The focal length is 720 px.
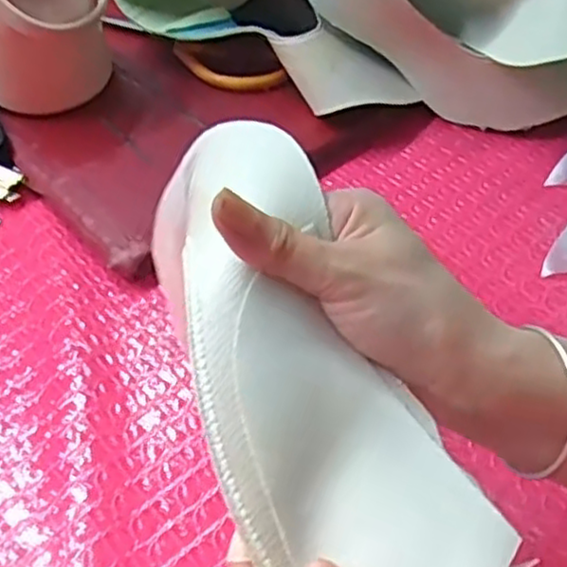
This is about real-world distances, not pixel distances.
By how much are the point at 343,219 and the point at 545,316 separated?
22.7 centimetres

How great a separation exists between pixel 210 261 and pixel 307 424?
6.6 cm

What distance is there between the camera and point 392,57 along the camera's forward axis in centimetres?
55.1

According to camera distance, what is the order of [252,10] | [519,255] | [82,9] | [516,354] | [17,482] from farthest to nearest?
[252,10], [82,9], [519,255], [17,482], [516,354]

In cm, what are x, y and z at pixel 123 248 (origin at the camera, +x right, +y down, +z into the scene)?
(-10.2, -2.2, 47.5)

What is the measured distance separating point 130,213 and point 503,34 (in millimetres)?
308

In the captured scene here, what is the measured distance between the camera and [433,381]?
0.252 meters

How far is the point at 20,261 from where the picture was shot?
1.636 ft

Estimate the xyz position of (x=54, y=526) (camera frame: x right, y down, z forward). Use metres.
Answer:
(-0.114, 0.122, 0.373)

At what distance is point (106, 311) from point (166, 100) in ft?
0.634

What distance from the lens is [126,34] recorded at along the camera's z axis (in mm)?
626

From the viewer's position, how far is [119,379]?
0.429 meters

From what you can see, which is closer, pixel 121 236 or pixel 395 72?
pixel 121 236

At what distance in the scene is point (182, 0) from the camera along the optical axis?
0.637m

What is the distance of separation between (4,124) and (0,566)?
334 mm

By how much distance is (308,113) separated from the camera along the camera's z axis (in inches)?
21.43

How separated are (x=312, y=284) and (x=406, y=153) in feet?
1.076

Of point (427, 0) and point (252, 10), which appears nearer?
point (427, 0)

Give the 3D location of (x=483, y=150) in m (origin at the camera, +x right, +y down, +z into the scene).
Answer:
(0.155, -0.103, 0.551)

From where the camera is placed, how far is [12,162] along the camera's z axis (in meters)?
0.539

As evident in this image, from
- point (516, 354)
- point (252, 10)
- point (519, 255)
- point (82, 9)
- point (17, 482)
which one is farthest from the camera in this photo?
point (252, 10)

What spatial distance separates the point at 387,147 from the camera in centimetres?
55.5

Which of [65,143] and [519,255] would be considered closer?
[519,255]
